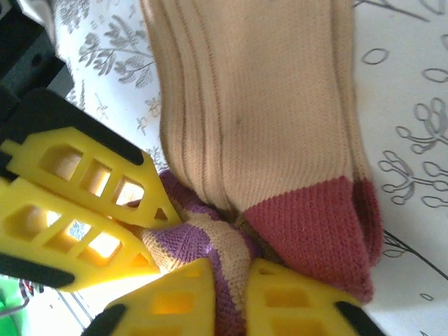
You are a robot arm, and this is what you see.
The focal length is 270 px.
On the wrist cam picture, the tan sock at (259, 105) is away from where the fingers aim, vertically, by 5.1 centimeters up.
Depth-wise, along the approach, the tan sock at (259, 105) lies in front of the fingers by 2.4 centimeters.
Centering the tool tip on the tan sock at (259, 105) calls for a sideways translation of 1.1 centimeters right.
